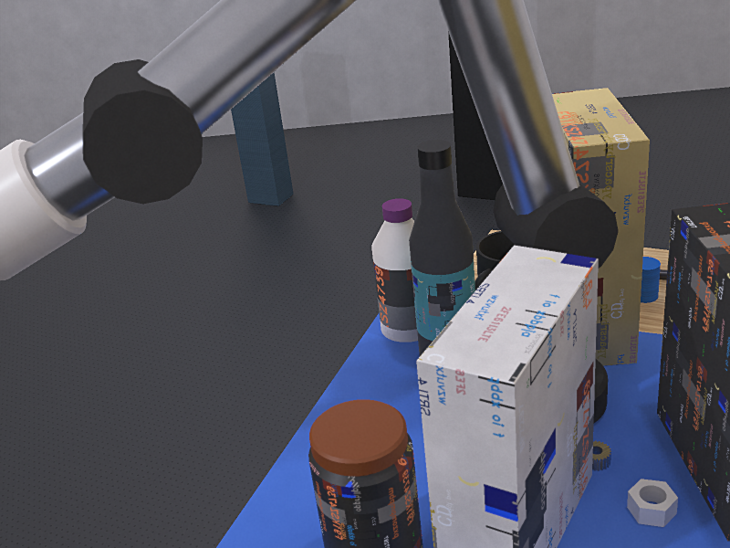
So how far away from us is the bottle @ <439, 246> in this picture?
about 79.6 cm
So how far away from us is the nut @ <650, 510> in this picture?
about 66.1 cm
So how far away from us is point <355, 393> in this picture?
about 85.5 cm
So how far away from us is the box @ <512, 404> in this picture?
about 51.4 cm
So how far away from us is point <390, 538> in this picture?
about 60.6 cm
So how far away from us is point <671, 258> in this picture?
about 69.7 cm
